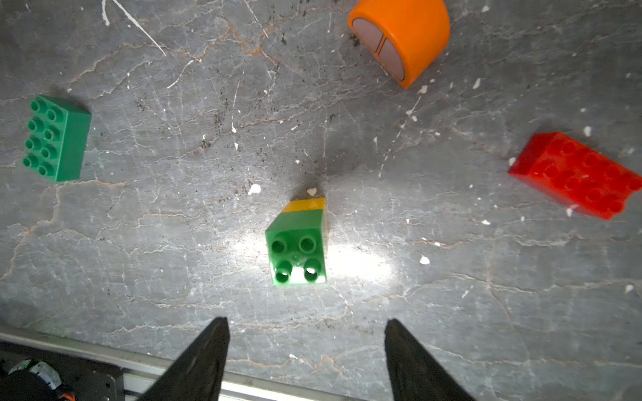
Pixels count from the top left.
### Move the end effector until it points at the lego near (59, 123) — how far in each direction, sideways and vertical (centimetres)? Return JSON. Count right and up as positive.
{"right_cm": -21.5, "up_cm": 5.8}

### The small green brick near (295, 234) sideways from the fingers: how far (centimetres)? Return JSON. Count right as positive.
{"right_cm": -0.9}

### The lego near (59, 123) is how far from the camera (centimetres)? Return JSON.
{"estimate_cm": 19.1}

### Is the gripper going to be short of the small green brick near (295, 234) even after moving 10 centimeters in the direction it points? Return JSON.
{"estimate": false}

